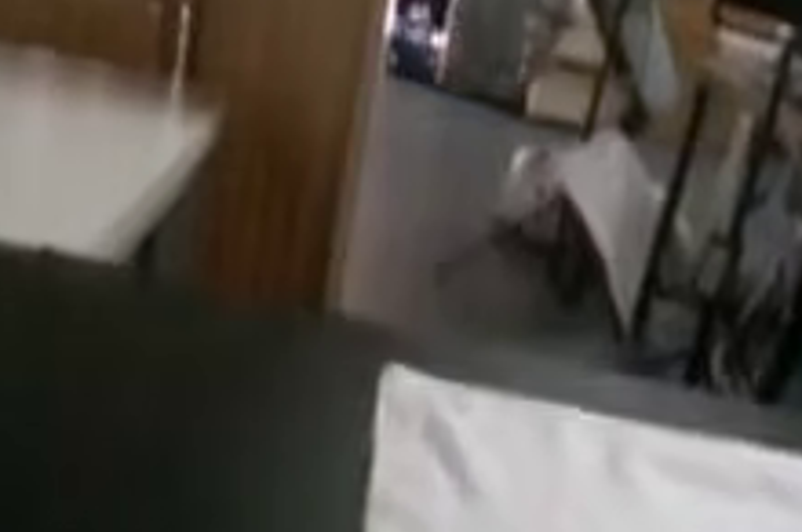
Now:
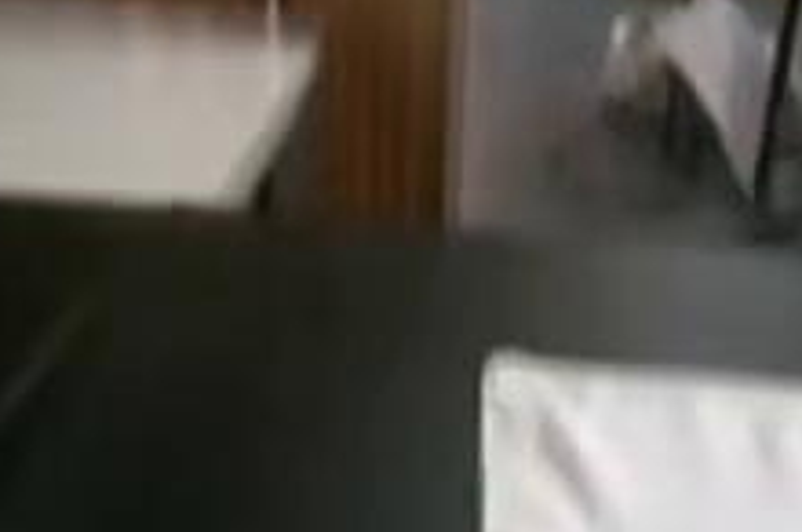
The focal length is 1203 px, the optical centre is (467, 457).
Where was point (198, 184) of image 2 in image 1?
[74, 232]
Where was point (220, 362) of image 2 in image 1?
[66, 415]
